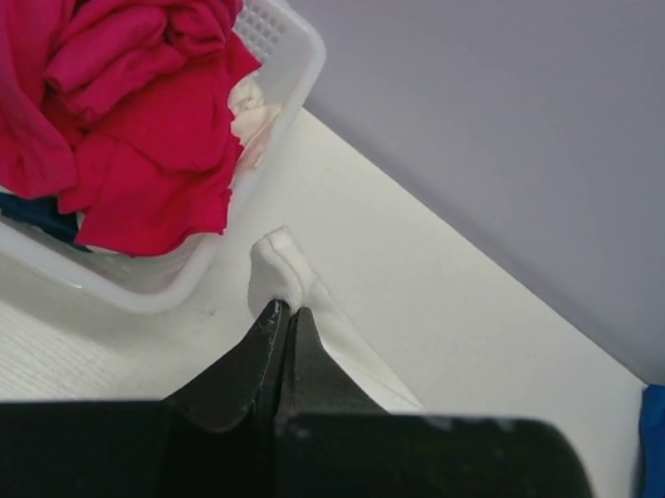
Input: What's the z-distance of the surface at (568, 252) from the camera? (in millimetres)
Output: Approximately 625 millimetres.
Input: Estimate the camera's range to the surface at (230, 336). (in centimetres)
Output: 45.5 centimetres, roughly.
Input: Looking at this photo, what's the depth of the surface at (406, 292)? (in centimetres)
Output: Its depth is about 57.9 centimetres.
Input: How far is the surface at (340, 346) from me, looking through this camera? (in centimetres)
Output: Looks like 15.8 centimetres.
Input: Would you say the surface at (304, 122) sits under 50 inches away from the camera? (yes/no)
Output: Yes.
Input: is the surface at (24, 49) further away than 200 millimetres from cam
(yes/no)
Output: Yes.
